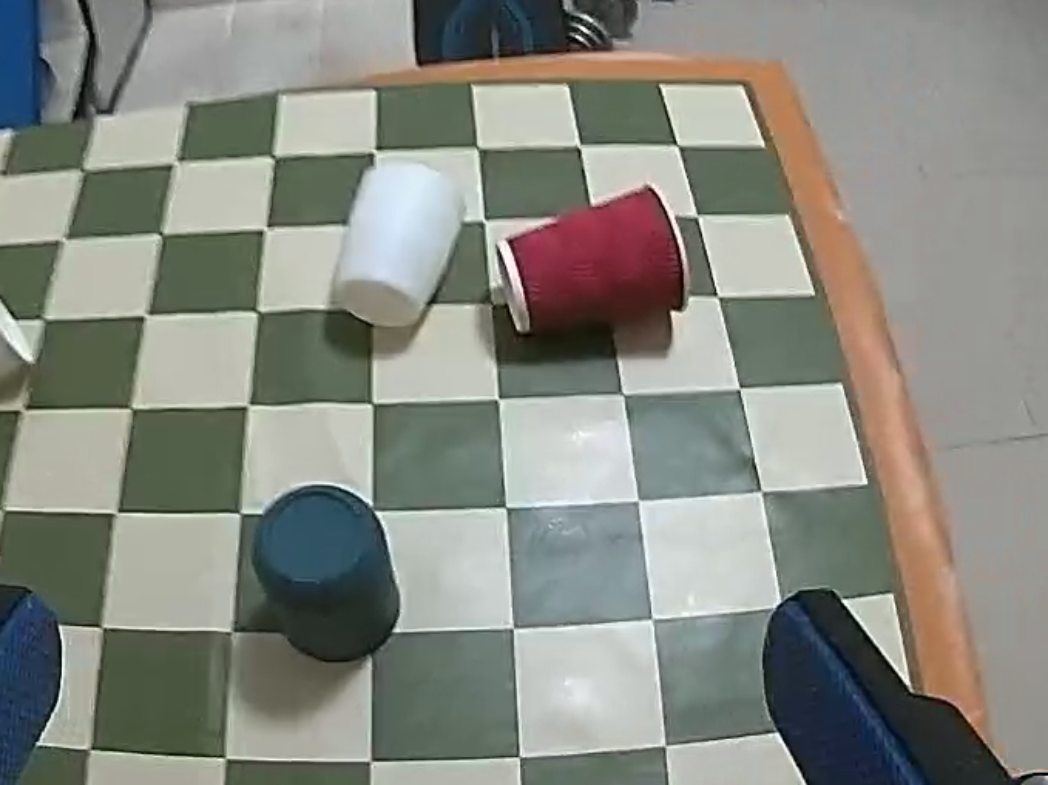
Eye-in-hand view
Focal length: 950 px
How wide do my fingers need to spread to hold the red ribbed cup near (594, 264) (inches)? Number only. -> 3.4
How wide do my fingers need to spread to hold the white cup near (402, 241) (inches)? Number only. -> 3.0
